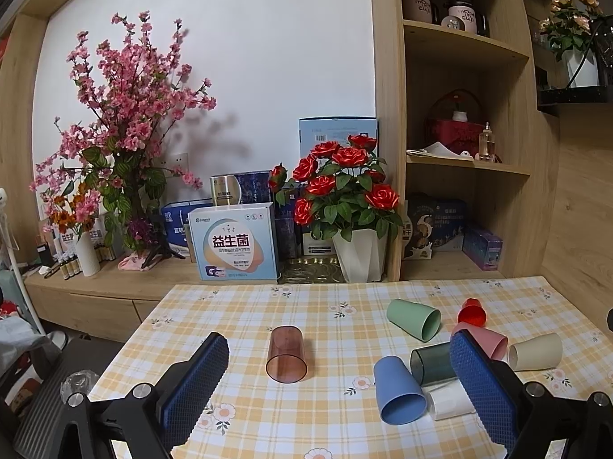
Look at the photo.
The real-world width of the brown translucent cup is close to 6.3 centimeters.
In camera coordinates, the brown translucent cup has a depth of 42.3 centimeters.
